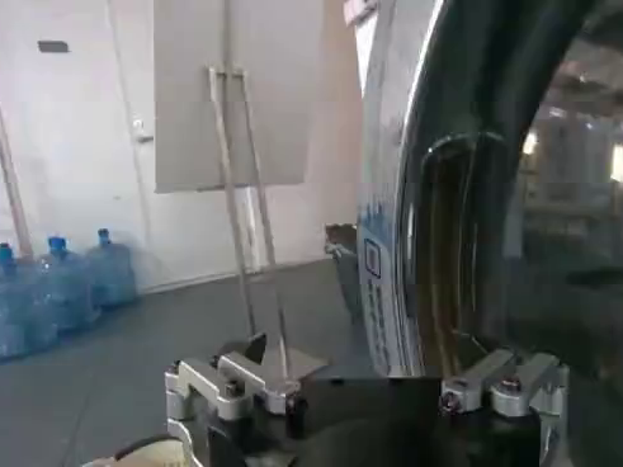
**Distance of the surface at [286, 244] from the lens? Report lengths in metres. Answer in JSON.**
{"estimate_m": 2.70}

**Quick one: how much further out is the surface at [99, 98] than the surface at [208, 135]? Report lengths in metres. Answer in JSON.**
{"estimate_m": 1.26}

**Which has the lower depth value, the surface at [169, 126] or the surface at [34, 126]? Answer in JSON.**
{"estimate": "surface at [169, 126]"}

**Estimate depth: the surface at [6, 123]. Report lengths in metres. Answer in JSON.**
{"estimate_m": 2.28}

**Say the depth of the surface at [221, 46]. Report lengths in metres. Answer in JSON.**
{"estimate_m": 1.16}

